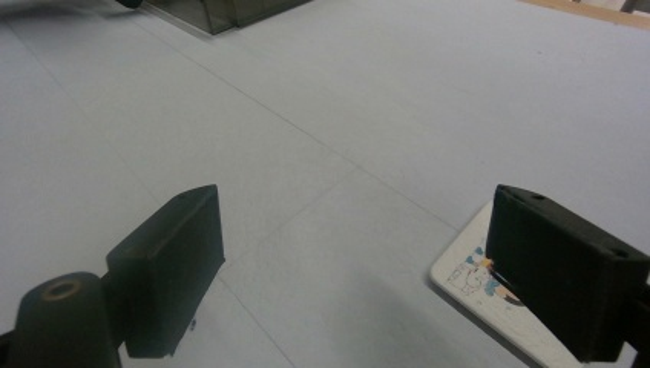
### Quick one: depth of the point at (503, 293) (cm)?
13.2

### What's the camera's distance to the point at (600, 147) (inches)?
7.6

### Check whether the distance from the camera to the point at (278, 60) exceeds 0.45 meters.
No

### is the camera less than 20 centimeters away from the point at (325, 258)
Yes

